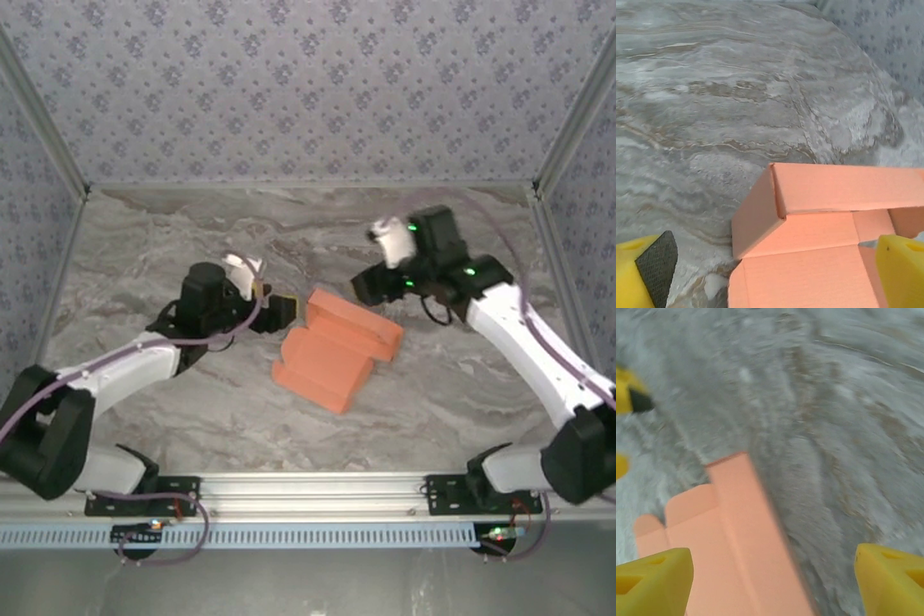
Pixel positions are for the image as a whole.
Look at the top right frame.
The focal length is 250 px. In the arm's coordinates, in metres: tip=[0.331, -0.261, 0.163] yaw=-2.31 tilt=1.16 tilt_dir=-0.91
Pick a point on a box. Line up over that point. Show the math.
Box: pixel (831, 218)
Going straight down, the gripper lands at: (706, 307)
Offset right in the picture ≈ 0.128 m
Offset up in the picture ≈ 0.098 m
Picture right, in the arm's axes = (cos(yaw), sin(yaw)) = (cos(-2.31), sin(-2.31)) = (-0.674, -0.739)
Picture up, in the arm's axes = (-sin(yaw), cos(yaw)) = (0.739, -0.674)
Move = offset right × picture right + offset up × picture up = 0.128 × (-0.674, -0.739) + 0.098 × (0.739, -0.674) = (-0.014, -0.161) m
New position = tip + move = (0.331, -0.261) + (-0.014, -0.161) = (0.317, -0.422) m
Length of the move = √((-0.014)² + (-0.161)²) = 0.162 m
Already lined up (within 0.02 m)? 0.162 ≥ 0.02, so no
